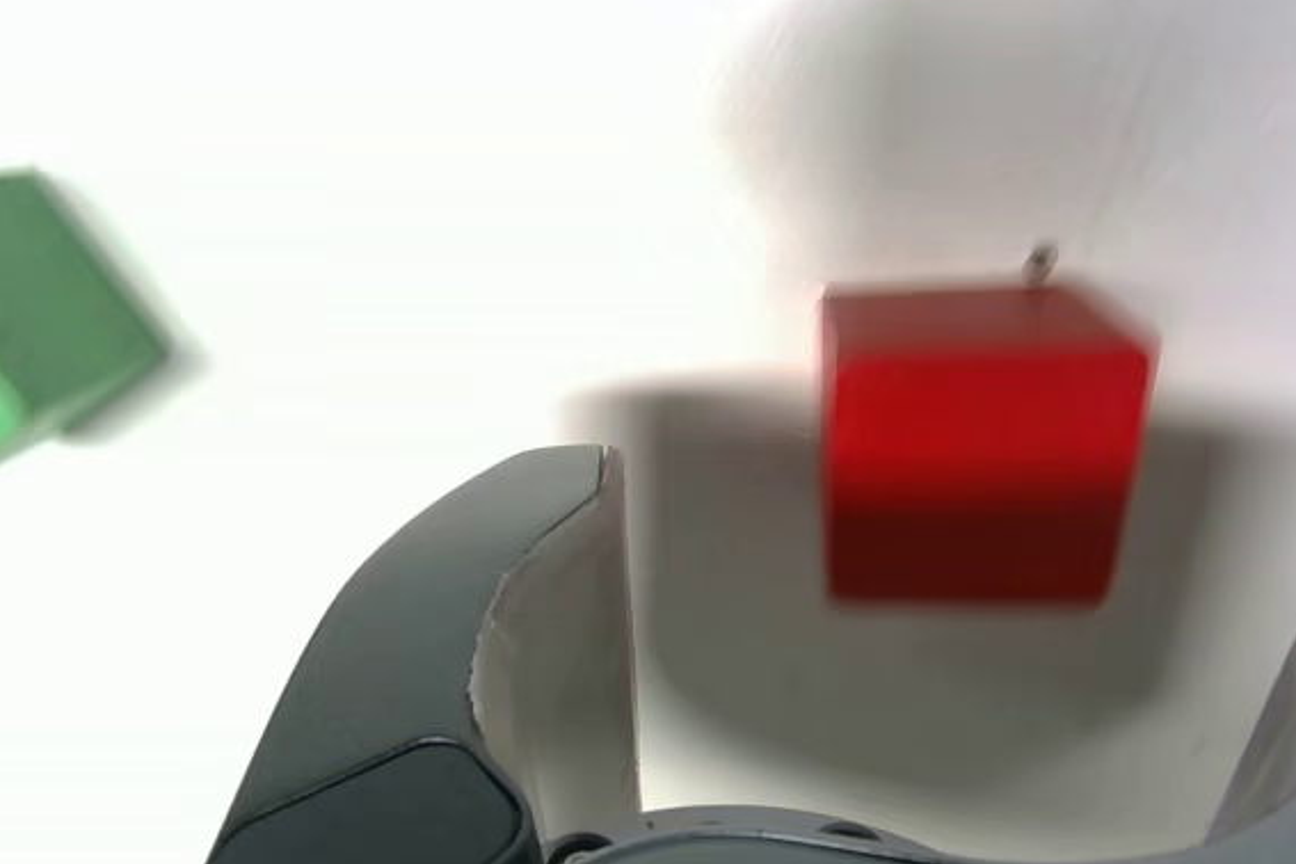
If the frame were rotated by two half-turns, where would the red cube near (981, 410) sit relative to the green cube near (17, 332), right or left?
Right.
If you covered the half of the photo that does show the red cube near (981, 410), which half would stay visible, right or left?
Left.
